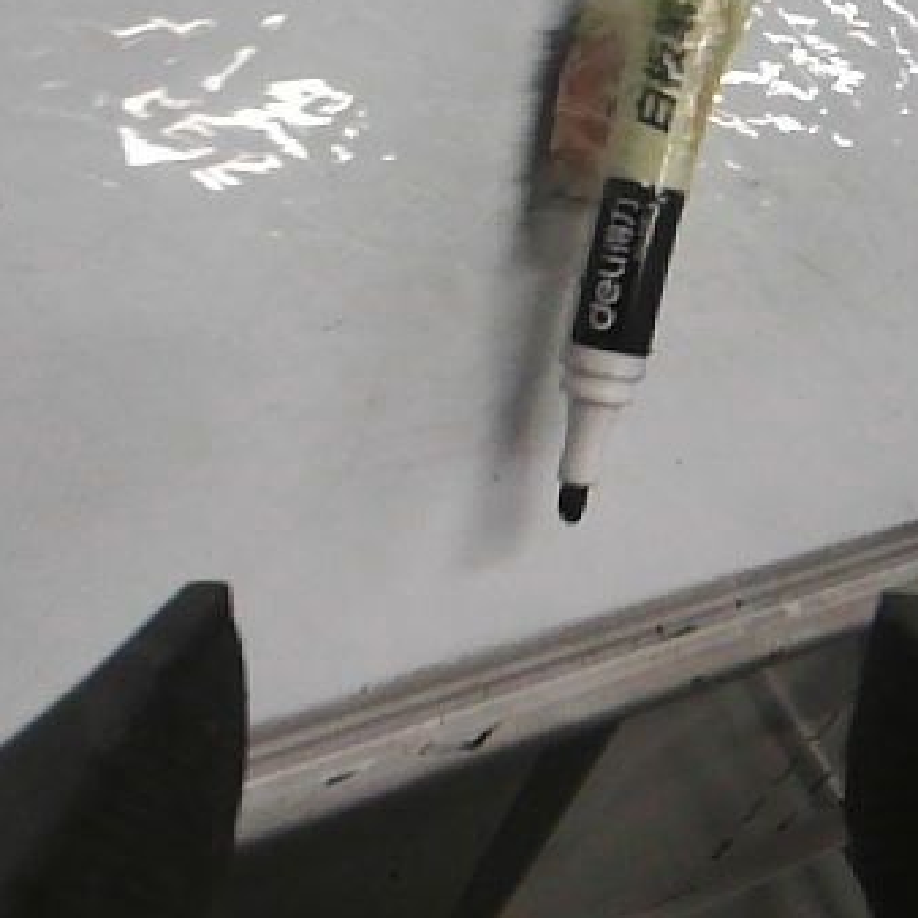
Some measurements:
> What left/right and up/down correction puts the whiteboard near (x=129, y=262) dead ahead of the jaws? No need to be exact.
left 6 centimeters; up 1 centimeter
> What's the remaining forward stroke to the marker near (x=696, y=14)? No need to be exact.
12 centimeters
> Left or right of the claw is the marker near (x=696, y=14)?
right
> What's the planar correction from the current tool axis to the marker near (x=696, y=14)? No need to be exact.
right 2 centimeters; up 4 centimeters
